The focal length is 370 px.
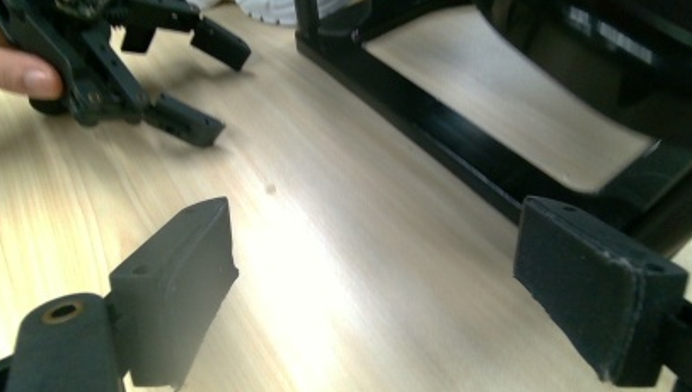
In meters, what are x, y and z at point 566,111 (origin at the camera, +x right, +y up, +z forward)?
(0.134, 0.051, 0.226)

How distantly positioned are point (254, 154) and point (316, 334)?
0.118m

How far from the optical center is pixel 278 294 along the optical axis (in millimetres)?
173

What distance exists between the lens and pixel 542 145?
21.3 cm

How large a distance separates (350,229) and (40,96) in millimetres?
168

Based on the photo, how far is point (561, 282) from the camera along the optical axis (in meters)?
0.078

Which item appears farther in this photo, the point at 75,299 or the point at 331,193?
the point at 331,193

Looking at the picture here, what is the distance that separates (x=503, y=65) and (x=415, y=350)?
203 mm

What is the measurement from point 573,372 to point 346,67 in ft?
0.689

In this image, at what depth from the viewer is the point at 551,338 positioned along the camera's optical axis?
0.152m

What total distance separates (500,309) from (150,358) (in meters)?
0.142

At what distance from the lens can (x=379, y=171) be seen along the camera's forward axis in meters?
0.212

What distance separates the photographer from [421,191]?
0.659 ft

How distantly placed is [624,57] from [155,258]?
118 mm

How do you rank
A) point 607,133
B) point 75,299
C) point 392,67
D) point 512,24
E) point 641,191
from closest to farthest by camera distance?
1. point 75,299
2. point 512,24
3. point 641,191
4. point 607,133
5. point 392,67

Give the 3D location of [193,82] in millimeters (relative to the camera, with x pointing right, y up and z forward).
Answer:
(-116, 87, 279)

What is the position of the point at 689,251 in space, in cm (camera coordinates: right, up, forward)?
(15.6, -2.5, 17.0)

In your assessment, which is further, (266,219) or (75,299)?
(266,219)

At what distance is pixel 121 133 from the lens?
25.0cm

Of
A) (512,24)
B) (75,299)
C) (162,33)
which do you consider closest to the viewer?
(75,299)

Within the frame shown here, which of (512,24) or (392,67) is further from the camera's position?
(392,67)

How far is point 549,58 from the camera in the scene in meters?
0.109

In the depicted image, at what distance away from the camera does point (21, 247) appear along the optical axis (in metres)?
0.199
